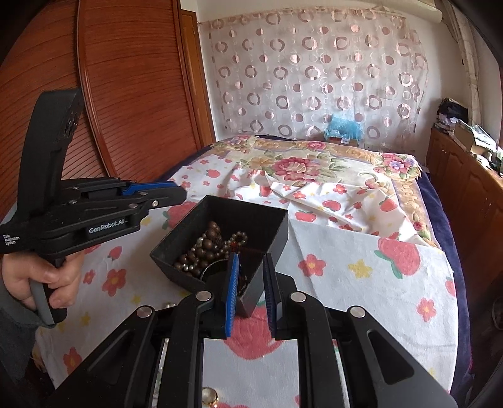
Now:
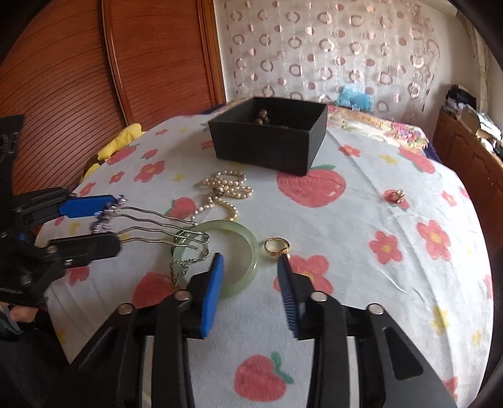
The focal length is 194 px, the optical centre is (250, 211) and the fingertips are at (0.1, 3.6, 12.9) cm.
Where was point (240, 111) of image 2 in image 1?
[188, 228]
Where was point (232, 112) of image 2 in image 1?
[181, 229]
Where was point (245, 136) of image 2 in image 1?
[180, 282]
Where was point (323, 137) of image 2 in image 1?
[284, 244]
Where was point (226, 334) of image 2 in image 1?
out of view
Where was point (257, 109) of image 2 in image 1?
[208, 219]
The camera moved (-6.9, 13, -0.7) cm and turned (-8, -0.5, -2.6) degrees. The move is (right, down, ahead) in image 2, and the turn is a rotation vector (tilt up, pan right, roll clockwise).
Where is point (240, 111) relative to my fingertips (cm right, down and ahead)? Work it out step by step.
Same point in image 1: (188, 228)
Lens distortion: too large to triangulate
Depth ≈ 26.7 cm
Right of the camera ≈ -1.5 cm
Down from the camera ≈ -15.2 cm
Offset = (right, down, depth) − fingertips = (-1.5, -15.2, 26.7) − (0.1, 3.6, 12.9) = (-1.6, -18.8, 13.8) cm
Is that point where the fingertips would close? no
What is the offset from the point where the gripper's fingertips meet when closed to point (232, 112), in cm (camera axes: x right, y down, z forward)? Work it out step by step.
Same point in image 1: (181, 229)
Lens distortion: too large to triangulate
Depth ≈ 25.2 cm
Right of the camera ≈ -2.7 cm
Down from the camera ≈ -14.2 cm
Offset = (right, down, depth) − fingertips = (-2.7, -14.2, 25.2) − (0.1, 3.6, 12.9) = (-2.8, -17.8, 12.3) cm
Is that point where the fingertips would close? no
